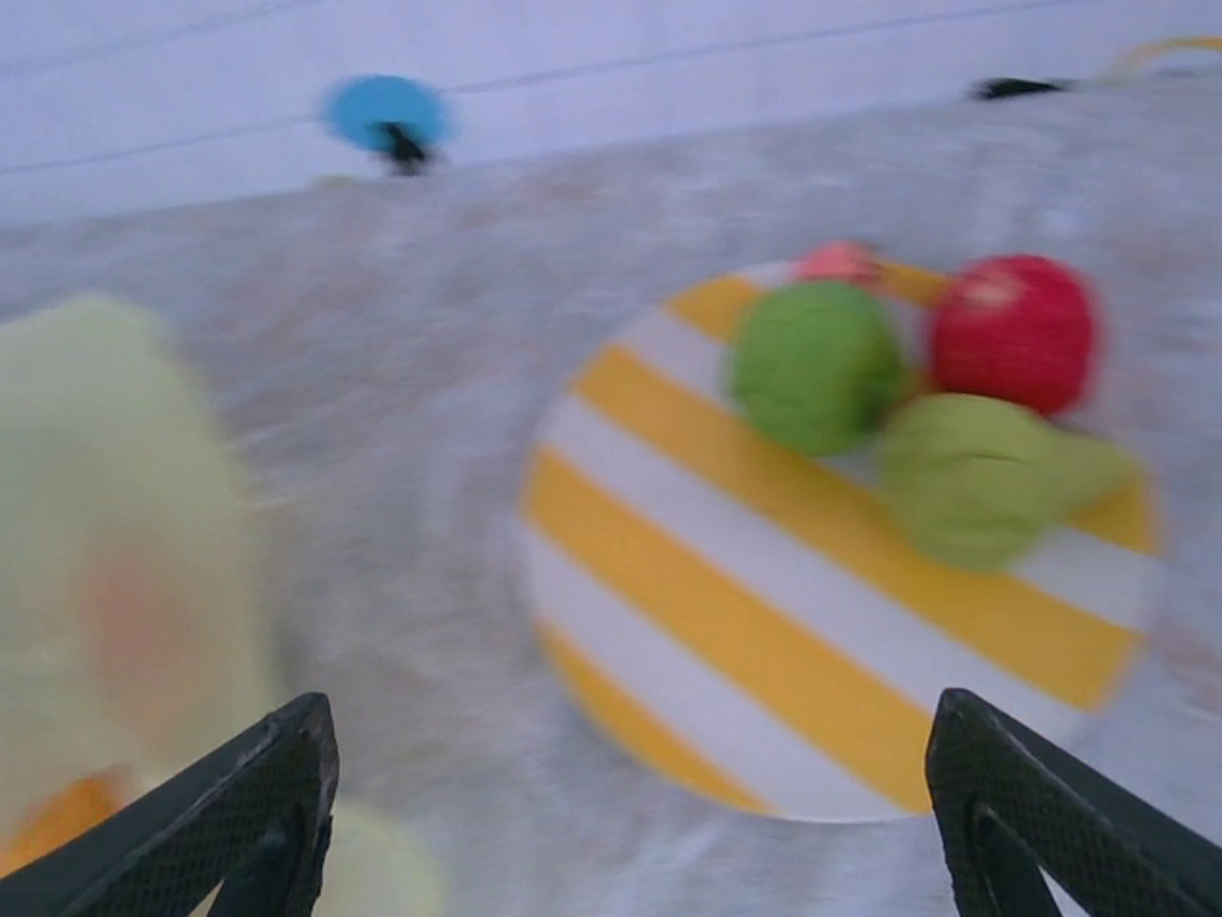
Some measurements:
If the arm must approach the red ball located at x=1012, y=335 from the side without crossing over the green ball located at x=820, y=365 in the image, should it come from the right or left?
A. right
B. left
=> A
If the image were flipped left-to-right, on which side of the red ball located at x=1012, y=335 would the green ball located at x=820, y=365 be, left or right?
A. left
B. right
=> B
